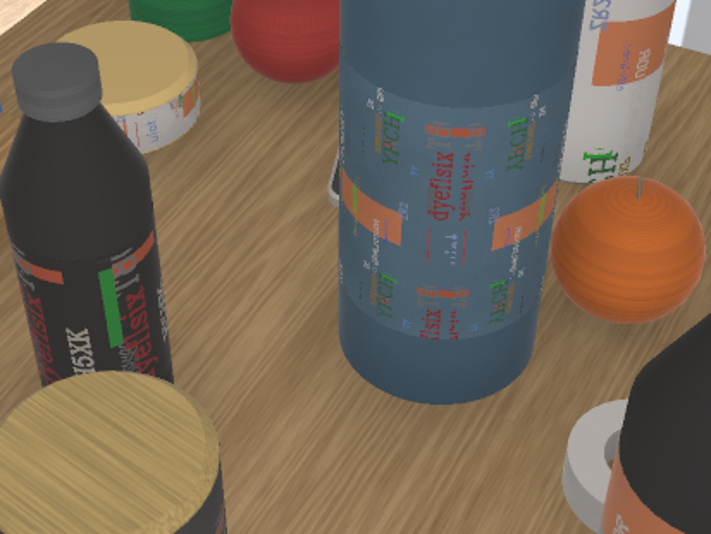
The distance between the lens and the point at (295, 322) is 60.2 cm.
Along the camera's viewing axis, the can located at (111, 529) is 38.4 cm out.
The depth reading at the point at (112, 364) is 52.6 cm.
